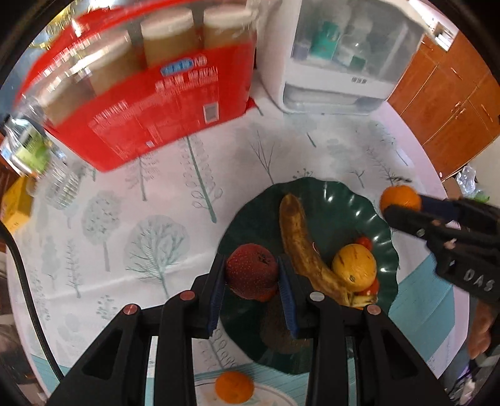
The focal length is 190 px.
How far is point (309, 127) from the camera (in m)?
0.297
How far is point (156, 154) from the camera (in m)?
0.267
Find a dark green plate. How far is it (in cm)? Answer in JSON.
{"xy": [341, 206], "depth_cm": 23.2}
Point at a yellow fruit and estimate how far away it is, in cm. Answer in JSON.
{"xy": [355, 269], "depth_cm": 17.0}
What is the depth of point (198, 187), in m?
0.250
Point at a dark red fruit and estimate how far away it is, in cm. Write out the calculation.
Position in the image: (252, 275)
Edges: (225, 270), (278, 274)
Span in pixels = sqrt((278 - 225)^2 + (274 - 270)^2) = 53 px
Physical span ≈ 3.0 cm
Depth = focal length * physical span / span in pixels = 190 * 3.0 / 53 = 10.8 cm
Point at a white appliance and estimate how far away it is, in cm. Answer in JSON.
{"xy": [337, 69], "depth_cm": 19.7}
